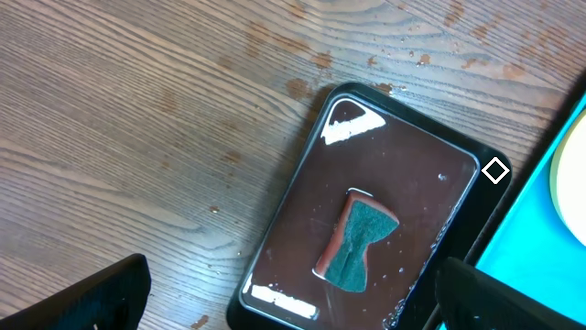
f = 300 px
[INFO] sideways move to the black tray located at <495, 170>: right 19.6 centimetres
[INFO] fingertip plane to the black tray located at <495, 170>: 18.5 centimetres
